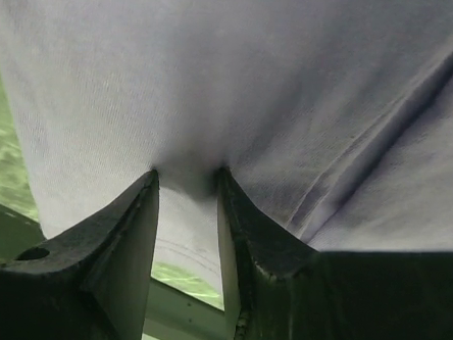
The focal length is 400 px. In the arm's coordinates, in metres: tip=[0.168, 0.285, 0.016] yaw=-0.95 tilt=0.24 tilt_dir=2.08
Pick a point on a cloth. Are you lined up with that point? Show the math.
Cloth: at (272, 33)
Where the gripper would land: (190, 168)
Gap right in the picture ~ 0.023 m
Gap up in the picture ~ 0.061 m
Picture right, in the arm's axes = (cos(yaw), sin(yaw)) = (cos(-0.95), sin(-0.95)) = (0.582, -0.813)
Picture up, in the arm's axes = (-sin(yaw), cos(yaw)) = (0.813, 0.582)
Move = gap right * picture right + gap up * picture up = 0.023 * (0.582, -0.813) + 0.061 * (0.813, 0.582) = (0.063, 0.017) m
Target = tip + move = (0.168, 0.285) + (0.063, 0.017) = (0.231, 0.302) m
Length of the move = sqrt(0.063**2 + 0.017**2) = 0.065 m
Lined up (within 0.02 m)? 0.065 >= 0.02, so no
